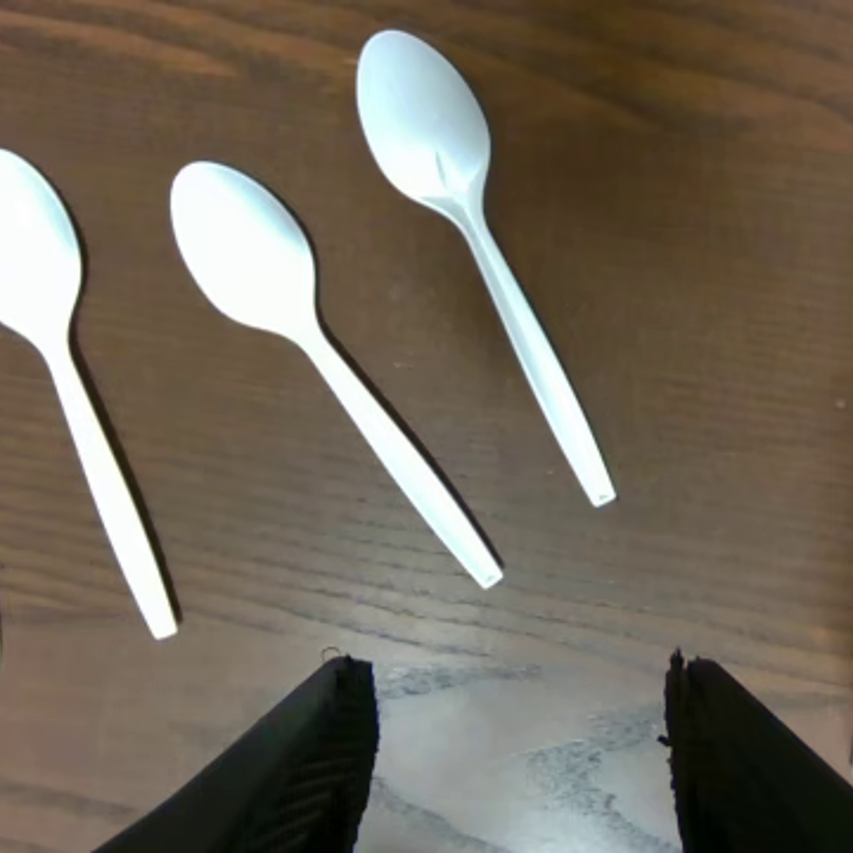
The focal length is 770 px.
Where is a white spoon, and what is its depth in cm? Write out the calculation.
Pixel: (247, 252)
Edge pixels: (183, 168), (495, 583)
Apparent size = √((495 − 183)² + (583 − 168)²) = 519 px
Physical size ≈ 16.9 cm
Distance = focal length × physical size / apparent size = 770 × 16.9 / 519 = 25.1 cm
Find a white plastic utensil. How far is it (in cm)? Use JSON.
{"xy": [20, 249], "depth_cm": 24.7}
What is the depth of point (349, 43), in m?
0.247
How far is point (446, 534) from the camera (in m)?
0.255
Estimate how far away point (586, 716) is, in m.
0.260
